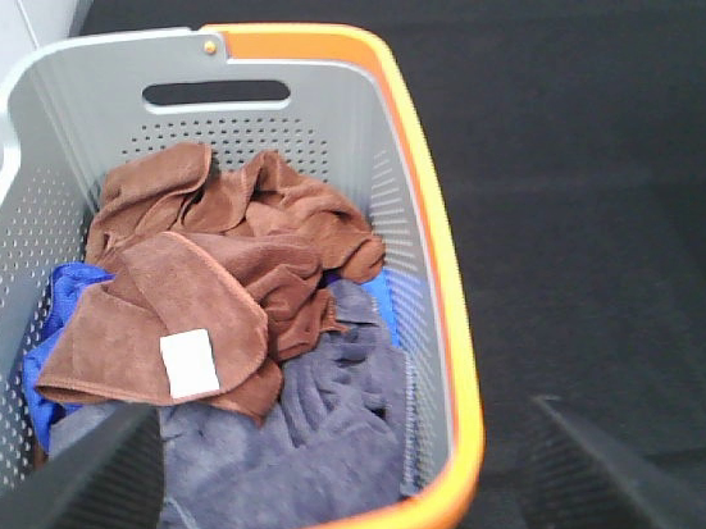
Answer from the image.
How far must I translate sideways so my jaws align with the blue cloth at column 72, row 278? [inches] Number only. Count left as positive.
7.4
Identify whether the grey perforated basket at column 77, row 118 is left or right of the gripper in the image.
left
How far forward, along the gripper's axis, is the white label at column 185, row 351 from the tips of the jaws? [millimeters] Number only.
220
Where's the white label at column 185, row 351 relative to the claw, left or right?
left
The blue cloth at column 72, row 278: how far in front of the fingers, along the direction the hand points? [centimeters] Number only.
33.0
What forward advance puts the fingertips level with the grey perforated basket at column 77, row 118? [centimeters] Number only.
40.4
